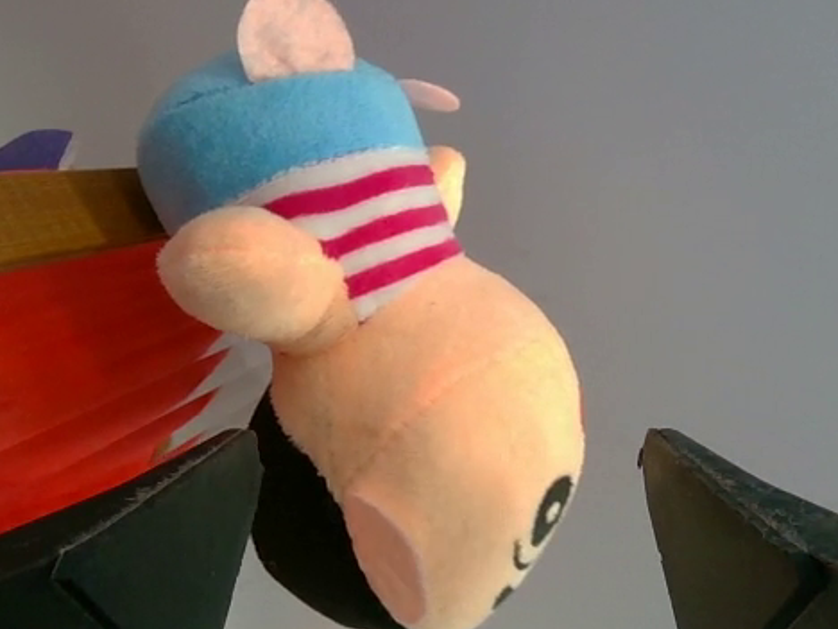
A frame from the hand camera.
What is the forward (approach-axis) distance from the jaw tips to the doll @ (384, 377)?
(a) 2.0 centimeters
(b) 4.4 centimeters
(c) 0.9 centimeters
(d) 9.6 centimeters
(a)

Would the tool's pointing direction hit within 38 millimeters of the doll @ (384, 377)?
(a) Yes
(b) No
(a)

